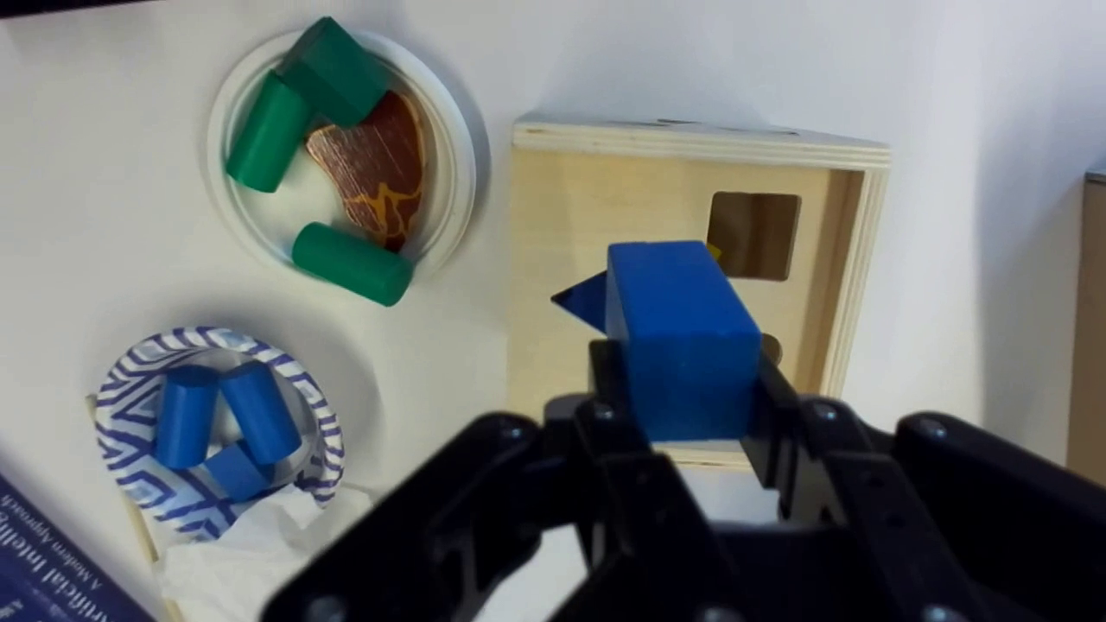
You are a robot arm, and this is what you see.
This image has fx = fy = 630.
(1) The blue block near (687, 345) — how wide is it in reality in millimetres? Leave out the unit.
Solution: 32
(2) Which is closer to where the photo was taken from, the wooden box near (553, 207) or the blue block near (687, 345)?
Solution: blue block
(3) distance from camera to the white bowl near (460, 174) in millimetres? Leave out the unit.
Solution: 356
